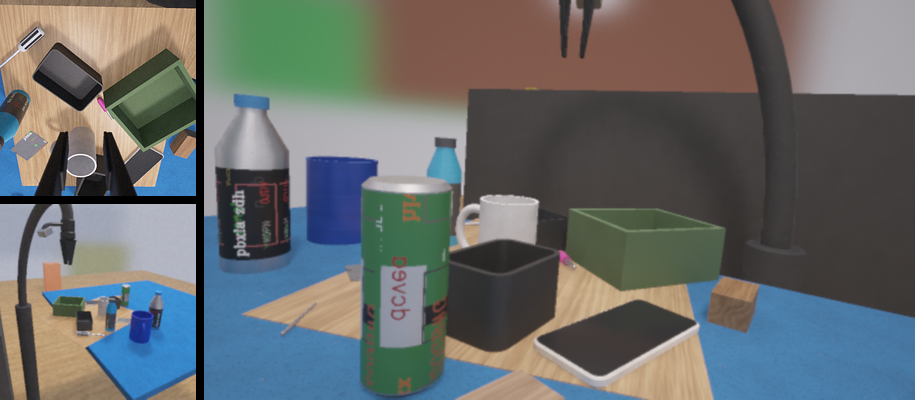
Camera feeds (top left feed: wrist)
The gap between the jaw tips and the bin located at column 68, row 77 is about 12.1 in.
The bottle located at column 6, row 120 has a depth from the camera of 14.2 in.
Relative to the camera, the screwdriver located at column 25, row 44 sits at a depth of 15.5 in.
